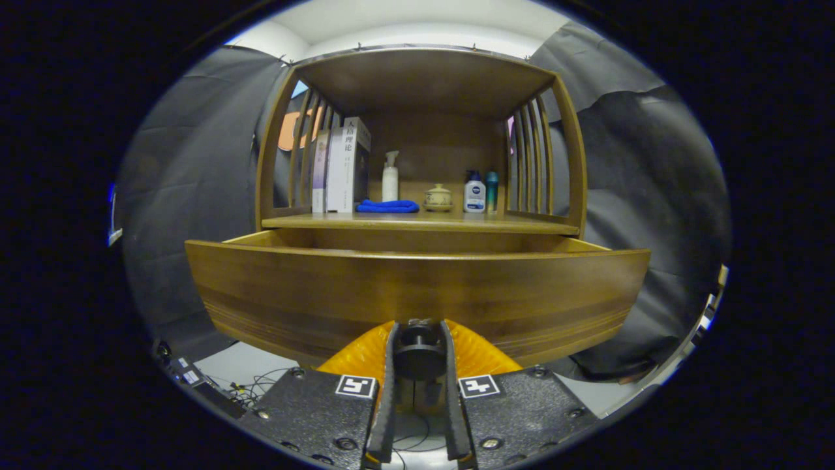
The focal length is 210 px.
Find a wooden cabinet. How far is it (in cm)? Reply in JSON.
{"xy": [417, 163], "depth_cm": 59.8}
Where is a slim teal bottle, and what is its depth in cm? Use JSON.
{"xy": [492, 190], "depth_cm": 59.5}
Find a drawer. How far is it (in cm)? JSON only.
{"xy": [417, 294], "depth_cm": 13.6}
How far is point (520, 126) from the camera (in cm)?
46.5
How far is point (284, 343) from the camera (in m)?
0.14
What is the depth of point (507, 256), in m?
0.14
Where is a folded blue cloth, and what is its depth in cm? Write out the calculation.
Pixel: (387, 206)
Opposite edges: (356, 206), (419, 206)
Apparent size = 419 - 356 = 63 px
True size ≈ 14.6 cm
Depth = focal length × true size / apparent size = 210 × 14.6 / 63 = 48.7 cm
